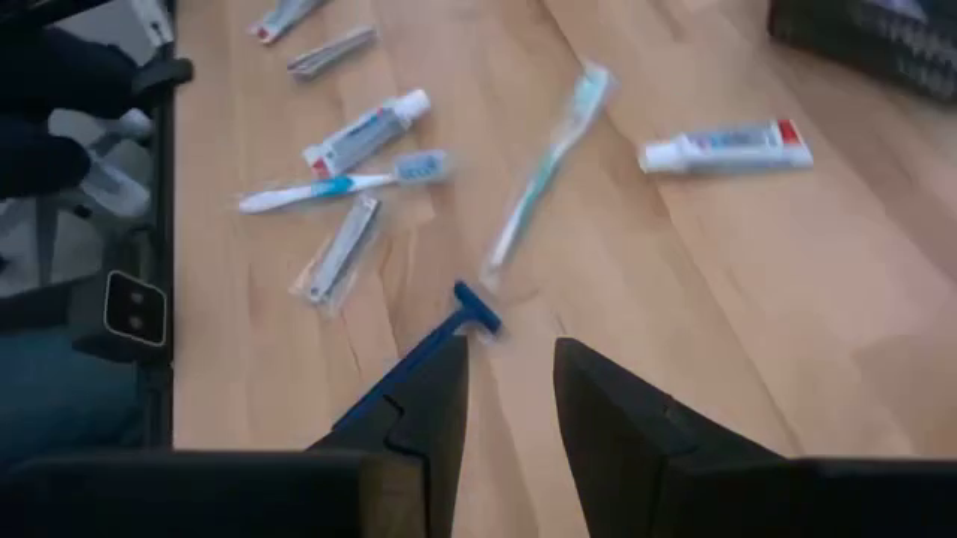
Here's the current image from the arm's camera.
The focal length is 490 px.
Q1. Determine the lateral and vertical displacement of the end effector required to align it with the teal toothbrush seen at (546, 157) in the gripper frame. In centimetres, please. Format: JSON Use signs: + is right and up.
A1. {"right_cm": 4, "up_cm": 1}

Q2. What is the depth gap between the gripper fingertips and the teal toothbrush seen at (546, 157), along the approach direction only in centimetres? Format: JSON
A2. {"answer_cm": 24}

